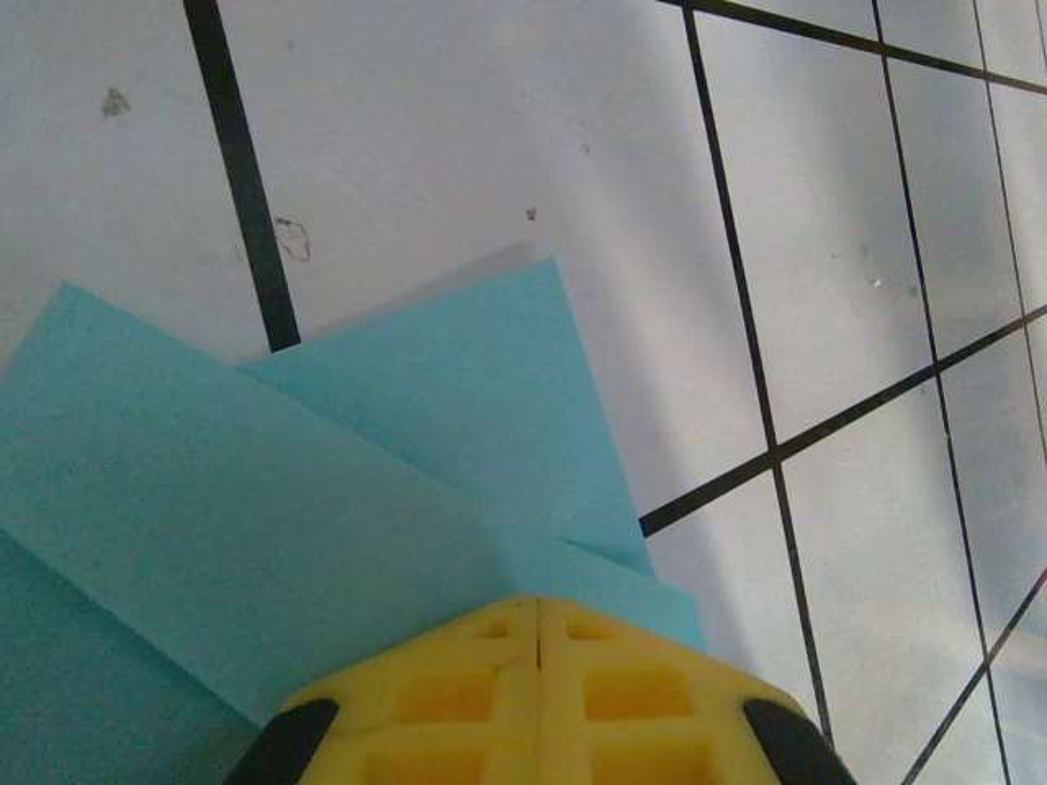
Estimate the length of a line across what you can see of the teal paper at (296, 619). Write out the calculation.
True span ≈ 3.3 cm
Edge pixels: (247, 717), (382, 450)
Span in the image = √((382 - 247)² + (717 - 450)²) = 299 px
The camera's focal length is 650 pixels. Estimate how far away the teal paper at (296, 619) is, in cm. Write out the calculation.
Distance = focal length × true span / span in the image = 650 × 3.3 / 299 = 7.2 cm
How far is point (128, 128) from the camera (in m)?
0.070
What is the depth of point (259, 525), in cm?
7.2
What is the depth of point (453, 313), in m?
0.093
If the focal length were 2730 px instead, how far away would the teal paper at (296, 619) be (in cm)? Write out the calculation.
Distance = focal length × true span / span in the image = 2730 × 3.3 / 299 = 30.1 cm
